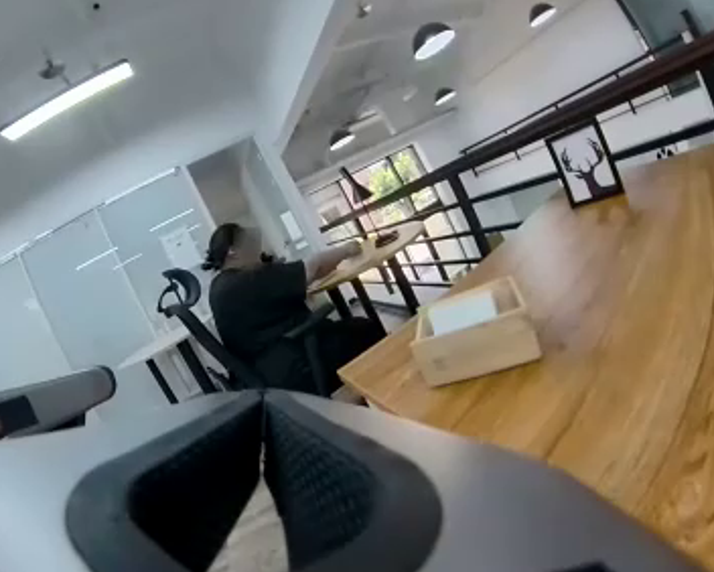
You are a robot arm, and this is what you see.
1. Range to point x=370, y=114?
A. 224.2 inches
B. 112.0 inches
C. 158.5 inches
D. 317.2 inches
A.
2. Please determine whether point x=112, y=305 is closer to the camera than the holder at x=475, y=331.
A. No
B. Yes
A.
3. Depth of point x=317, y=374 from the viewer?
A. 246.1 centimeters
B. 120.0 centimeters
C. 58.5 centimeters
B.
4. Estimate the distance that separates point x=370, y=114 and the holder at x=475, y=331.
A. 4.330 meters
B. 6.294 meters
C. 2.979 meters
B.
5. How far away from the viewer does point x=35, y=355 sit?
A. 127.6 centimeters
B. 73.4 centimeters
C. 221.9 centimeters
C.
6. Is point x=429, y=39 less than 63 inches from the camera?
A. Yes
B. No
B.
